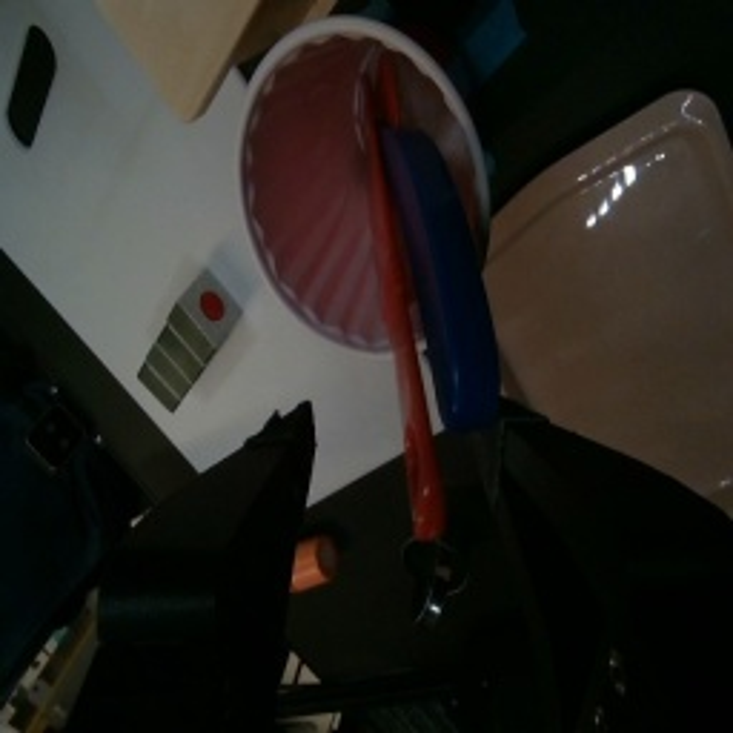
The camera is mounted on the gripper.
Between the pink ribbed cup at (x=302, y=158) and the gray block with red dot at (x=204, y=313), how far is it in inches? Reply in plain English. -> Straight-line distance, the gray block with red dot at (x=204, y=313) to the pink ribbed cup at (x=302, y=158): 5.6 in.
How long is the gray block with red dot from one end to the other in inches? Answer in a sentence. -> The longest side of the gray block with red dot is approximately 3.5 in.
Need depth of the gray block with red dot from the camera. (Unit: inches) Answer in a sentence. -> The gray block with red dot sits 12.2 in from the camera.
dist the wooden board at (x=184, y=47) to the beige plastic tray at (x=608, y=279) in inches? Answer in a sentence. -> Between the wooden board at (x=184, y=47) and the beige plastic tray at (x=608, y=279), the distance is 8.7 in.
